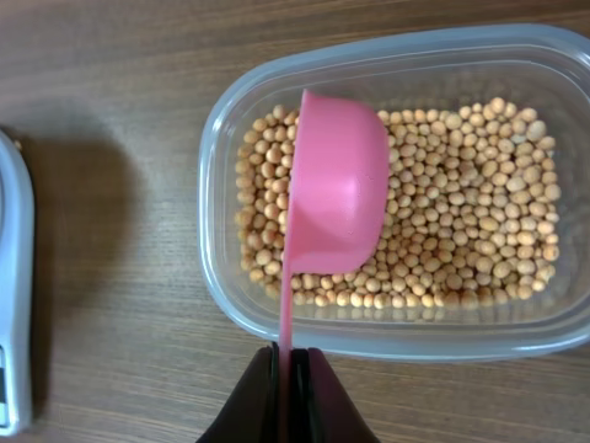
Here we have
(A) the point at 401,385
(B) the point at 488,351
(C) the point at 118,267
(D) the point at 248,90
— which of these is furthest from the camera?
(C) the point at 118,267

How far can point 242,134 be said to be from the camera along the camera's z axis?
178 millimetres

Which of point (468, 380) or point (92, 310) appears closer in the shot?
point (468, 380)

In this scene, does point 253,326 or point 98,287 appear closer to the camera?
point 253,326

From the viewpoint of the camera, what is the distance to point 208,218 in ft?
0.543

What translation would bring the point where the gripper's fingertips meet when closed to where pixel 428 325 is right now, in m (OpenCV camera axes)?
(0.051, 0.004, 0.054)

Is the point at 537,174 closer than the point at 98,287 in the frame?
Yes

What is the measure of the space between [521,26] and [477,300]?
10.5 cm

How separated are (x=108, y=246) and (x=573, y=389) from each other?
0.894 ft

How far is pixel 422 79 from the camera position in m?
0.162

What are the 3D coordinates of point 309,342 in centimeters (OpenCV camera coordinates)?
(0.5, 4.6, 15.0)

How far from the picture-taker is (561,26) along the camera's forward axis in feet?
0.663

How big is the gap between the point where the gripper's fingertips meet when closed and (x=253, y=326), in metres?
0.062

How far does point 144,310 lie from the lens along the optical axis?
0.251 metres

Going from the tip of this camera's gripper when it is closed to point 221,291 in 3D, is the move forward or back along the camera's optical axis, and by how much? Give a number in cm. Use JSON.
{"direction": "forward", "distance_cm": 6.5}

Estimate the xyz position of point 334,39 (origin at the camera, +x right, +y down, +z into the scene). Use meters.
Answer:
(0.023, -0.106, 0.233)

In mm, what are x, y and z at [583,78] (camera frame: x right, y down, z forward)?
(99, -49, 136)

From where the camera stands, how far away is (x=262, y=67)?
164 mm

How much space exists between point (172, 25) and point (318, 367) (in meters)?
0.258

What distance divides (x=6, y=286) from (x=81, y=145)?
0.104 metres

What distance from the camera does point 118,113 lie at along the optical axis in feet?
0.883

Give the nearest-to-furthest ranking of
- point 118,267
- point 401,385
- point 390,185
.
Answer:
point 390,185 → point 401,385 → point 118,267

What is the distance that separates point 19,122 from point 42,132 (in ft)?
0.082

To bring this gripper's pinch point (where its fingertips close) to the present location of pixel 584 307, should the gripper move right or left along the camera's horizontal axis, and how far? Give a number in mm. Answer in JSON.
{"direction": "right", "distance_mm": 98}

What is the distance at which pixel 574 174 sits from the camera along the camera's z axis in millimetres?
154

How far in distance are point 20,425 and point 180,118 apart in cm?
22.5

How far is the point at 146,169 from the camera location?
0.259 metres
